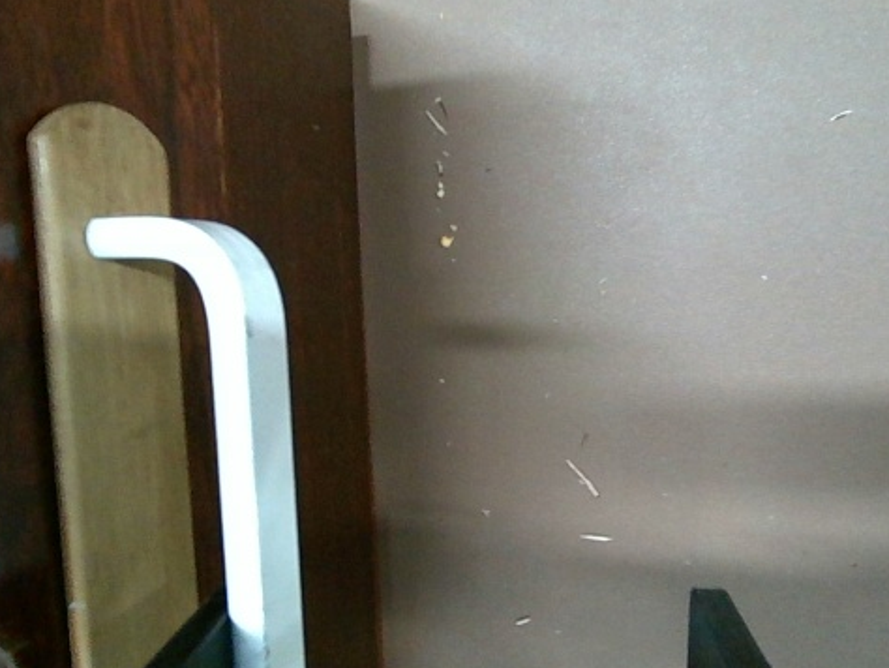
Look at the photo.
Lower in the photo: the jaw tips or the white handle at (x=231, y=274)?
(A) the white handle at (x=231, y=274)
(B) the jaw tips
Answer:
B
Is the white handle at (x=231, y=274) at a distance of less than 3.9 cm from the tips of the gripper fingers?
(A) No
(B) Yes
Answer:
A
